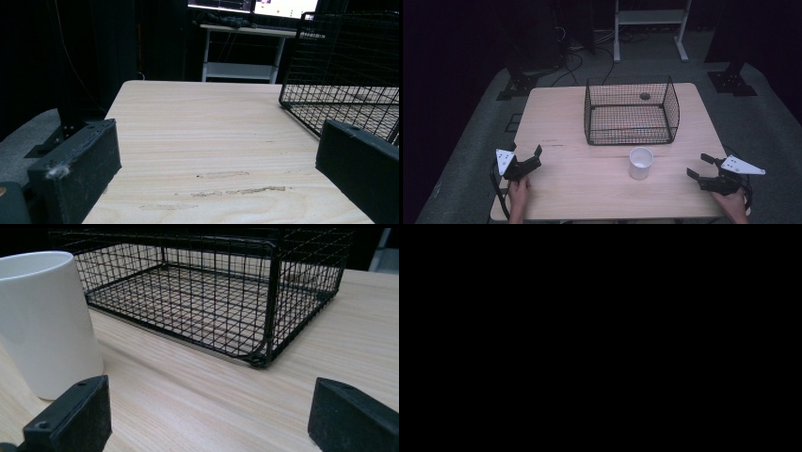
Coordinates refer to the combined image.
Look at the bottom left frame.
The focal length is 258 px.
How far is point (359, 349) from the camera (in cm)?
24.6
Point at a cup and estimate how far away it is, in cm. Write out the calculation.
Location: (34, 319)
Edge pixels: (1, 338), (83, 294)
Apparent span = √((83 − 1)² + (338 − 294)²) = 93 px
Physical span ≈ 6.4 cm
Depth = focal length × physical span / apparent span = 258 × 6.4 / 93 = 17.8 cm
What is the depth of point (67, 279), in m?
0.17
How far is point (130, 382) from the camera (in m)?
0.23
